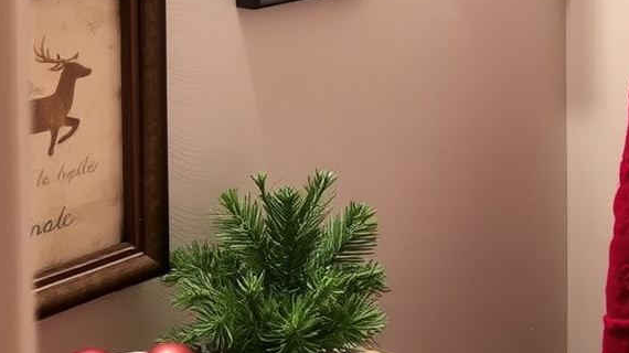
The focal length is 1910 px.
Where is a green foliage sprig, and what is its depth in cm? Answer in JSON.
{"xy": [280, 282], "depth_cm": 150.8}
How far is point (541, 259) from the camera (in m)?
2.009
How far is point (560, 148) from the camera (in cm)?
203.5
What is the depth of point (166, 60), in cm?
152.6
